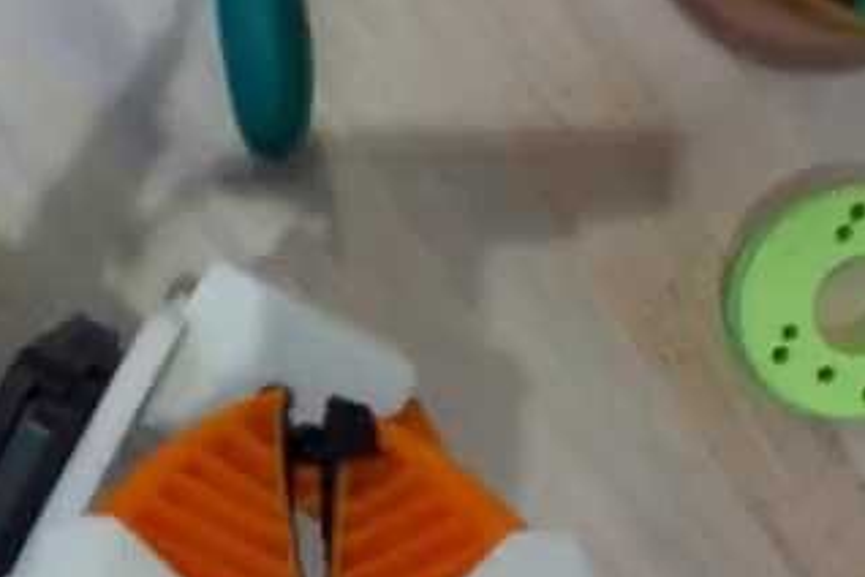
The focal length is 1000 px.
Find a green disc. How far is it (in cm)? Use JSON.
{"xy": [852, 371], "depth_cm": 37.1}
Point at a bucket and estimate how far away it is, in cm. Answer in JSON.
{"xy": [762, 6], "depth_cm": 30.7}
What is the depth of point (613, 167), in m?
0.378
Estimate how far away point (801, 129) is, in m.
0.373
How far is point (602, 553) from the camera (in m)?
0.411
